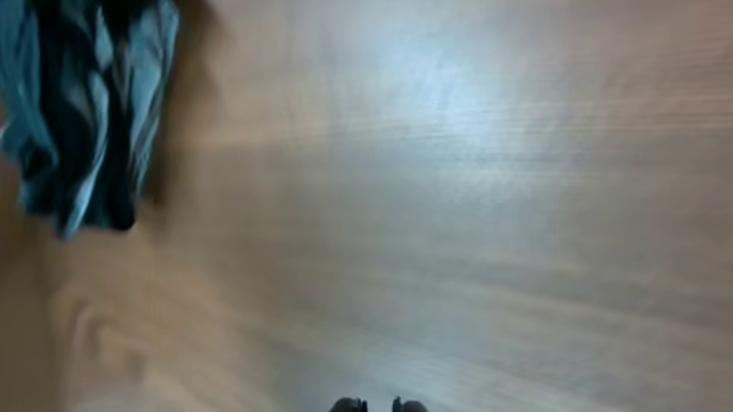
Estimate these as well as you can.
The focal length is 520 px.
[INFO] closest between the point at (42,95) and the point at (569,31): The point at (569,31)
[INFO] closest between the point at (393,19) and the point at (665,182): The point at (665,182)
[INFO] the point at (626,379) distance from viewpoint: 0.229 m
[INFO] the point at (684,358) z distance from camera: 0.212 m
